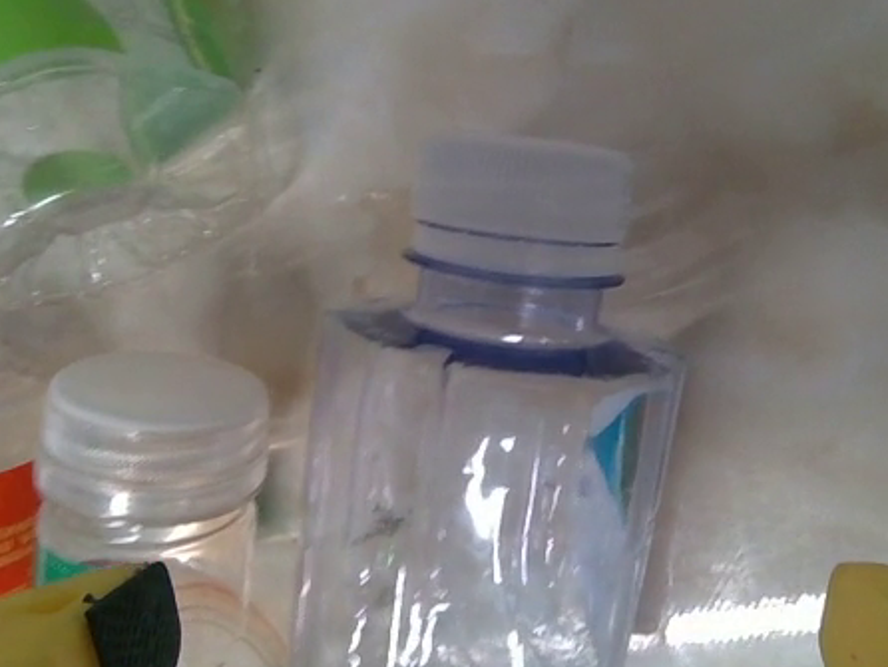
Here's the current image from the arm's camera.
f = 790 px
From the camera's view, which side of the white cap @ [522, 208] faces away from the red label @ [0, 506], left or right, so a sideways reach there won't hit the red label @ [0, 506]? right
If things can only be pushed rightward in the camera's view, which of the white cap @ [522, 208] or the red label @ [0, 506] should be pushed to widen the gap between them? the white cap
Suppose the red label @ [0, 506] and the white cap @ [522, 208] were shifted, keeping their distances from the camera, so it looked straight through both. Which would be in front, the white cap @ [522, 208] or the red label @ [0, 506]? the white cap
